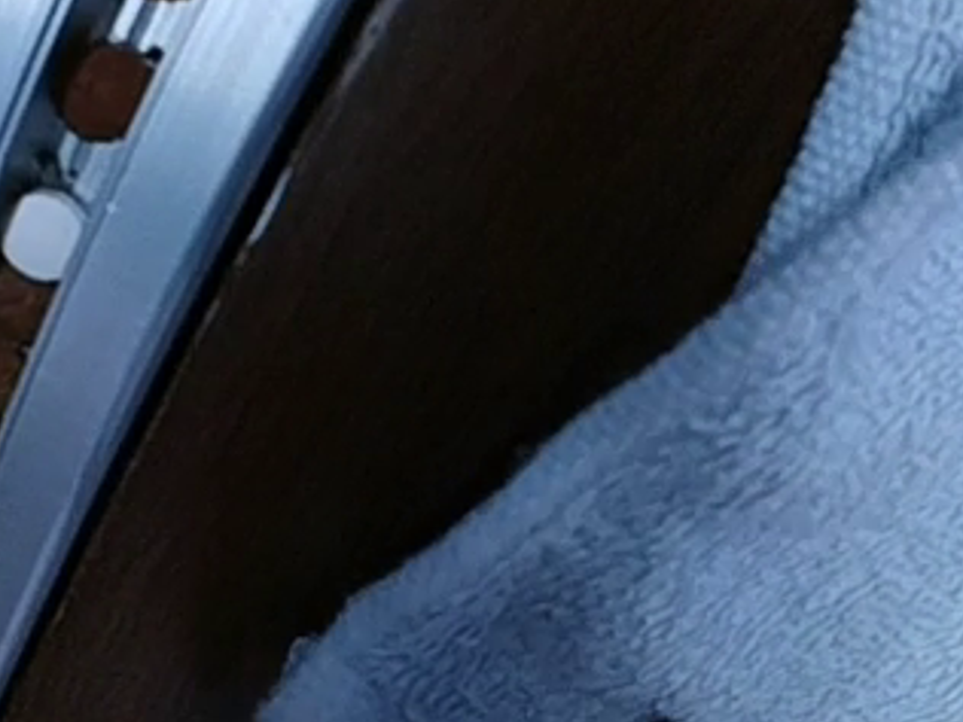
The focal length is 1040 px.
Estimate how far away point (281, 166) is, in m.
0.082
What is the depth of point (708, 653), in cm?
8.9
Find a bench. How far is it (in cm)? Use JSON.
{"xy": [571, 138], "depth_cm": 7.8}
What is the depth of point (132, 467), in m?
0.091
